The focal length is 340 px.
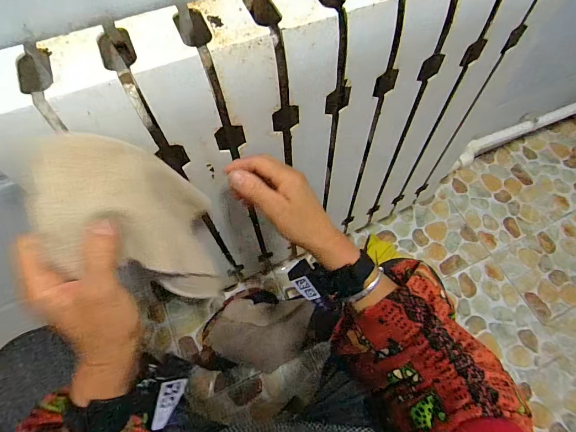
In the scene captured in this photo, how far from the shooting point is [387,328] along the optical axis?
1.200 feet

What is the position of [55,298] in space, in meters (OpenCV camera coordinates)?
(-0.171, 0.061, 0.262)

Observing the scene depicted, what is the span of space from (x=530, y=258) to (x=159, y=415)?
1.04 metres

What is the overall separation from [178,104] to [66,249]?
0.16 meters

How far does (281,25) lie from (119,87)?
0.513 ft

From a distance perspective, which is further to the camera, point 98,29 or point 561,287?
point 561,287

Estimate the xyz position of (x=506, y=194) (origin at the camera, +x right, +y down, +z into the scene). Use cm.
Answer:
(68.0, -6.8, 102.3)

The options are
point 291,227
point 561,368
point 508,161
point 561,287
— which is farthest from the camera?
point 508,161

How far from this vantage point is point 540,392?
2.693 ft

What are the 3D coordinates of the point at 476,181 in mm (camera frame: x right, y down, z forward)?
(603, -110, 1053)

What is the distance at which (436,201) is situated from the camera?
1.03 metres

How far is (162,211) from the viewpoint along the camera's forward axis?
34.4 cm

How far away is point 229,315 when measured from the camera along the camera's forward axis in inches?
34.20

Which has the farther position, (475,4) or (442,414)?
(475,4)

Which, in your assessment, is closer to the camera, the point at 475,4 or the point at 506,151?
the point at 475,4

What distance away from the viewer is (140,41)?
1.031ft

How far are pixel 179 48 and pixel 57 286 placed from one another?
8.62 inches

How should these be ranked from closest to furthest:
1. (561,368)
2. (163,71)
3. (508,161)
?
(163,71), (561,368), (508,161)

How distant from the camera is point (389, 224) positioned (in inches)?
39.33

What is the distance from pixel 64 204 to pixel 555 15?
114.5 cm

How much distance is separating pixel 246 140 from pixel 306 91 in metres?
0.09

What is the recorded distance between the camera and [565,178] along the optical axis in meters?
1.07

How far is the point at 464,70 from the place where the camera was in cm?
47.3
